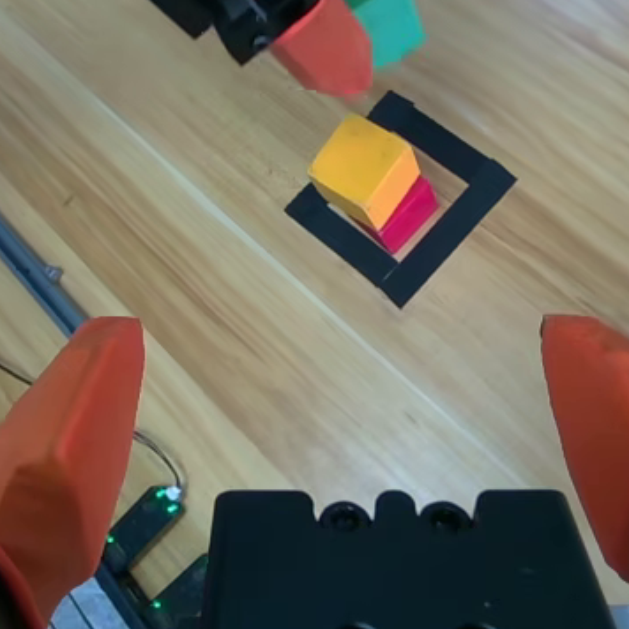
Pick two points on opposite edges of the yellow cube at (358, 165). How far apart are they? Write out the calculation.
Real span ~ 4.9 cm
Endpoints: (327, 144), (404, 197)
Span in pixels = sqrt((404 - 327)**2 + (197 - 144)**2) = 93 px
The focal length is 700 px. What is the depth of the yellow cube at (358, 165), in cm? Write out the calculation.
Distance from the camera = focal length * real span / span in pixels = 700 * 4.9 / 93 = 36.9 cm
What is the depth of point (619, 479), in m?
0.112
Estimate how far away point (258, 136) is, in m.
0.464
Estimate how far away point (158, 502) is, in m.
0.411
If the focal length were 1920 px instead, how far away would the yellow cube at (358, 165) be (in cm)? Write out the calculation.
Distance from the camera = focal length * real span / span in pixels = 1920 * 4.9 / 93 = 101.2 cm
